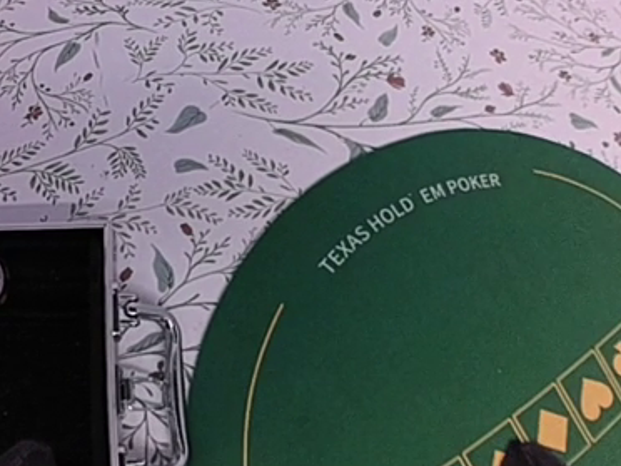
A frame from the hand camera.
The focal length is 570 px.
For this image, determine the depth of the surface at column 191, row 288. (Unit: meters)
About 0.354 meters
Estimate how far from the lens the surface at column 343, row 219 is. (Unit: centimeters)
About 39.1 centimeters
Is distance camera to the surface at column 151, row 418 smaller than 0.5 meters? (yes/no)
Yes
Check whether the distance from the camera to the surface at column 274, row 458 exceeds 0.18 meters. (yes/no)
Yes
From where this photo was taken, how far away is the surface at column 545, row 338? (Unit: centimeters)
About 38.3 centimeters
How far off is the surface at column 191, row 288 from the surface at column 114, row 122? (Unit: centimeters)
About 13.7 centimeters
